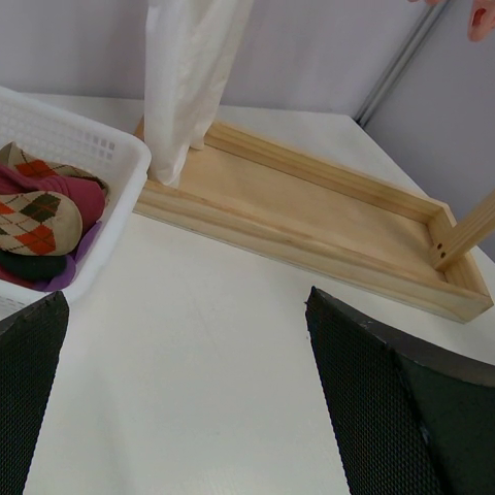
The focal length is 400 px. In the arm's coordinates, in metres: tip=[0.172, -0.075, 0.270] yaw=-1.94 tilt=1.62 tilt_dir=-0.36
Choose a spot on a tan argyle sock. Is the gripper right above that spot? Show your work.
Tan argyle sock: pixel (38, 222)
Going straight down, the gripper lands at: (105, 476)
Gap right in the image ~ -0.108 m
Gap up in the image ~ 0.230 m
Image right, in the arm's axes = (cos(yaw), sin(yaw)) = (cos(-1.94), sin(-1.94)) = (-0.361, -0.933)
Image up, in the arm's axes = (-sin(yaw), cos(yaw)) = (0.933, -0.361)
Move = gap right * image right + gap up * image up = -0.108 * (-0.361, -0.933) + 0.230 * (0.933, -0.361) = (0.254, 0.018) m
Goal = tip + move = (0.172, -0.075) + (0.254, 0.018) = (0.426, -0.057) m
Length of the move = sqrt(0.254**2 + 0.018**2) = 0.255 m
Lined up (within 0.02 m)? 0.255 >= 0.02, so no
